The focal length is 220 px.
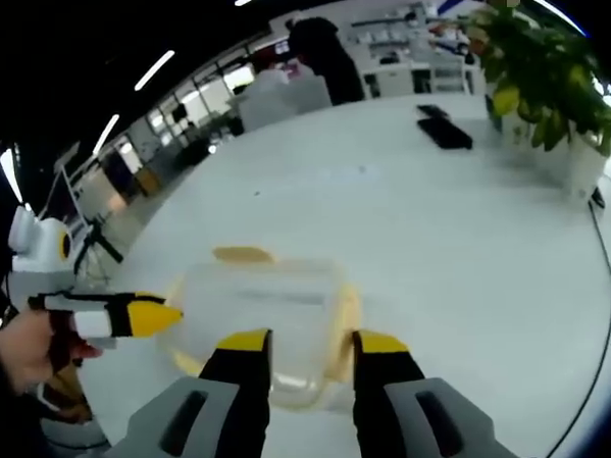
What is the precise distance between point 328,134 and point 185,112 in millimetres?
5047

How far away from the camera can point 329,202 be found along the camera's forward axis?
324mm

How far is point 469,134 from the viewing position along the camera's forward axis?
0.344m

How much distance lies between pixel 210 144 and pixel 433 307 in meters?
5.216

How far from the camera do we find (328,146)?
481 millimetres

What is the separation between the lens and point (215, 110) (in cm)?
433.5

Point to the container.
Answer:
[263,311]

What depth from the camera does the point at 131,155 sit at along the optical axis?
389.1cm

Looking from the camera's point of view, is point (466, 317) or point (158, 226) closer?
point (466, 317)

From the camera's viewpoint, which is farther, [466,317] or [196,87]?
[196,87]

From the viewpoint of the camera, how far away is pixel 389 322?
0.172m

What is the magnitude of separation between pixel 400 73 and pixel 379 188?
2578 mm

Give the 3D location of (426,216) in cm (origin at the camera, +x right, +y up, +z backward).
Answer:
(15.1, 1.6, -24.0)

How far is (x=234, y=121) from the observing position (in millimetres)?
4000

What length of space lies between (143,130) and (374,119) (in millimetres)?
6025

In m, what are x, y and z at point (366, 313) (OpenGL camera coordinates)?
(0.057, -0.079, -0.186)

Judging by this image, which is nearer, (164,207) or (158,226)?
(158,226)

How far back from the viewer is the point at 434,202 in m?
0.251
